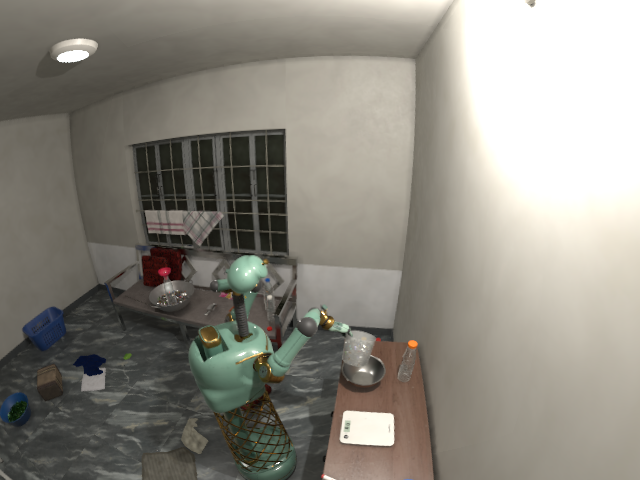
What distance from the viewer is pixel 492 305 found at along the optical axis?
0.67 m

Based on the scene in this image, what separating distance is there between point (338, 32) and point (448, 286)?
1.52 m

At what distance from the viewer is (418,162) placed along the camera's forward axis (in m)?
1.89

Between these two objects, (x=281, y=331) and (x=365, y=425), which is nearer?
(x=365, y=425)

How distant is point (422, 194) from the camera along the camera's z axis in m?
1.74

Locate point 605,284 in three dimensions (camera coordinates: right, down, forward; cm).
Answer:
(41.6, 6.5, 26.3)

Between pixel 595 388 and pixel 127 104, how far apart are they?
358.6 cm

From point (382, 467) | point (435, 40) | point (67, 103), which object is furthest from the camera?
point (67, 103)

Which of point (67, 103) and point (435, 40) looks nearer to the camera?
point (435, 40)

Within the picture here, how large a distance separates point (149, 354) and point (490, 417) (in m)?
2.85

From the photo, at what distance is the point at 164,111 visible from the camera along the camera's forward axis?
2.27m

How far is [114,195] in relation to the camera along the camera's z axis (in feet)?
8.88

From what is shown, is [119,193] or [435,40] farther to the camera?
[119,193]

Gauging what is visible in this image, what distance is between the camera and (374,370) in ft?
4.26

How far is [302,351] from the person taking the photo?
253.9 centimetres

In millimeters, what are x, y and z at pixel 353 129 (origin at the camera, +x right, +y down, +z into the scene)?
(262, -866, 2111)

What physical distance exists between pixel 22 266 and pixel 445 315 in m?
4.07

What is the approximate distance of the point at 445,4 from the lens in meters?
0.86

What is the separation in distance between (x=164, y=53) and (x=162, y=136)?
1075 millimetres

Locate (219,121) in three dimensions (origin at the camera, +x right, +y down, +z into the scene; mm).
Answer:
(-879, -1037, 2243)

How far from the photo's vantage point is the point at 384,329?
8.912 feet

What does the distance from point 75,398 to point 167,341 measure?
1.17 metres

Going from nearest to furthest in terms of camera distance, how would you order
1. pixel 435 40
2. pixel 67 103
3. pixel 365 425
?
pixel 365 425 < pixel 435 40 < pixel 67 103
